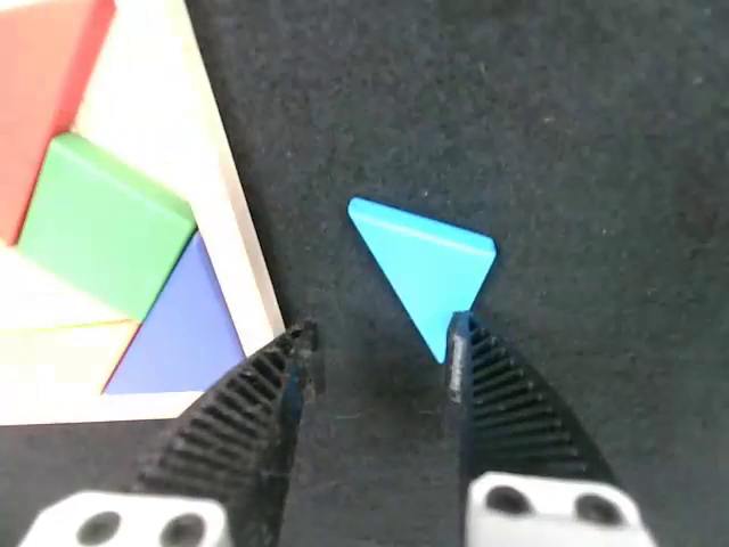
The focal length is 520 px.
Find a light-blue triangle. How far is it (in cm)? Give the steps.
Pixel: (427, 254)
Edge pixels: (391, 283), (474, 234)
Apparent size = √((474 - 391)² + (283 - 234)²) = 96 px
Physical size ≈ 2.5 cm
Distance = focal length · physical size / apparent size = 520 · 2.5 / 96 = 13.5 cm
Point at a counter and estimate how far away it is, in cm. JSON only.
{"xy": [568, 114], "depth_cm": 11.5}
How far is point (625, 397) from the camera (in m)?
0.15
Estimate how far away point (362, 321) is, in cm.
14.5
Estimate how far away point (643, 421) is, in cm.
15.5
